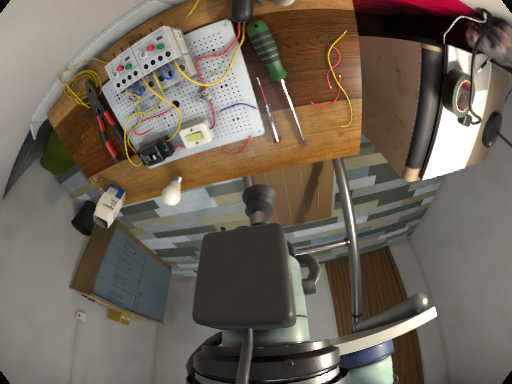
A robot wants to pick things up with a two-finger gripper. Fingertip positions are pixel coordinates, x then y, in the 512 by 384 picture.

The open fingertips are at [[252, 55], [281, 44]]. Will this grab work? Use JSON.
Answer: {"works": true}

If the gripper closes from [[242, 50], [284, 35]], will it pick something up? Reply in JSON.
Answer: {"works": true}

